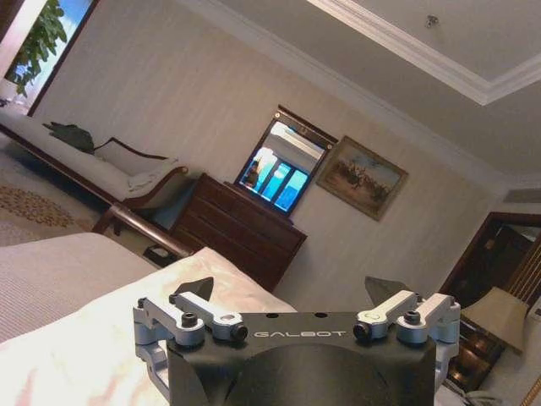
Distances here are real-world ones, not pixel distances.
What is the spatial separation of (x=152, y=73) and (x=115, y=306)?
11.076 feet

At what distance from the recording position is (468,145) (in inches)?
129.62

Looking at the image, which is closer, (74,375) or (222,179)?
(74,375)

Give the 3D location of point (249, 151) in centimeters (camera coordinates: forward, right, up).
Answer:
(359.0, -22.7, 58.9)

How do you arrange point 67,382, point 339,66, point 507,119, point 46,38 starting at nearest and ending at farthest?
point 67,382
point 507,119
point 339,66
point 46,38

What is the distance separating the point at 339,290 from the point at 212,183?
5.781 ft

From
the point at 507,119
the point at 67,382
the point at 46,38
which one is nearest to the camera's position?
the point at 67,382

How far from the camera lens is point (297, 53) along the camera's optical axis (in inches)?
138.57

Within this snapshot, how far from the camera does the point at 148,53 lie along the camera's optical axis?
3.610m

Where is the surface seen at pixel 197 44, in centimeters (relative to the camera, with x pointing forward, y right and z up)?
(358.9, -79.3, 175.1)

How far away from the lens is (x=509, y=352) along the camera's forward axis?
2.305m

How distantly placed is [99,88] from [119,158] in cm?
81.9

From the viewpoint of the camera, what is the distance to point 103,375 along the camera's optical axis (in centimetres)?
59.1

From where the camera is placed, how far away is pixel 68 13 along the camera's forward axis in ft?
12.856

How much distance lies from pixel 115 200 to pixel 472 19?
2961mm

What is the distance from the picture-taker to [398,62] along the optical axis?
2670mm

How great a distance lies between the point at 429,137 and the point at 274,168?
1.679 metres

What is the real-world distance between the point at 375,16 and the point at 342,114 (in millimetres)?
1150

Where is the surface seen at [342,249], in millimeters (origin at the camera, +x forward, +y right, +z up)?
(3575, 769, -453)

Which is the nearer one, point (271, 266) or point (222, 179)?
point (271, 266)

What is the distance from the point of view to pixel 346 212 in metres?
3.567

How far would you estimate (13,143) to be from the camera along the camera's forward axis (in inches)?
138.75

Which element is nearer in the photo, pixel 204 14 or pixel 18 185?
pixel 18 185
